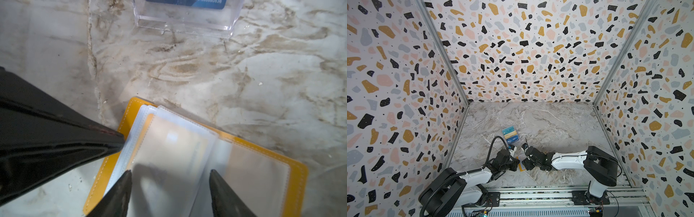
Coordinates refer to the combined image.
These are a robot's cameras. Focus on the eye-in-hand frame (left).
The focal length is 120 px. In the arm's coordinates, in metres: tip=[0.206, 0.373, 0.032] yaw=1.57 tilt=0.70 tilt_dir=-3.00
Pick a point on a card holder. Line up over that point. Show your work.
Card holder: pixel (108, 169)
Where the gripper would land: (169, 175)
Gap right in the picture ~ -0.057 m
Gap up in the picture ~ 0.002 m
Picture right, in the arm's axes = (cos(yaw), sin(yaw)) = (cos(1.57), sin(1.57)) = (0.001, 1.000)
Picture up, in the arm's axes = (-sin(yaw), cos(yaw)) = (-1.000, 0.001)
Move = gap right * picture right + gap up * picture up = -0.057 * (0.001, 1.000) + 0.002 * (-1.000, 0.001) = (-0.002, -0.057) m
New position = tip + move = (0.206, 0.373) + (-0.002, -0.057) = (0.204, 0.316) m
Distance to move = sqrt((-0.002)**2 + (-0.057)**2) = 0.057 m
Lined up already (within 0.02 m)? 0.057 >= 0.02, so no
